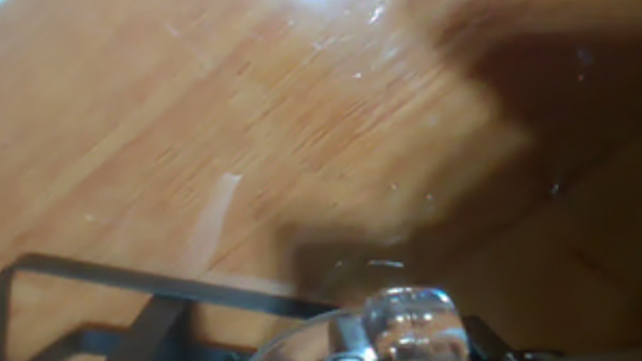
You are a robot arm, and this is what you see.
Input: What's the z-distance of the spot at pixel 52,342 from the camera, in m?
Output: 0.342 m
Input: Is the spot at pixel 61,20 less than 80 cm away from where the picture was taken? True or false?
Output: true
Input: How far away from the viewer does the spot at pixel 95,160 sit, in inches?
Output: 12.9 in
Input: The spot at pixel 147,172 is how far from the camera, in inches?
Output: 12.8 in
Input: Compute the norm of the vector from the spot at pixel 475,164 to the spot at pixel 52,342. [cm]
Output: 15.9 cm
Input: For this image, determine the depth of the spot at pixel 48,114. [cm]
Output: 32.5 cm
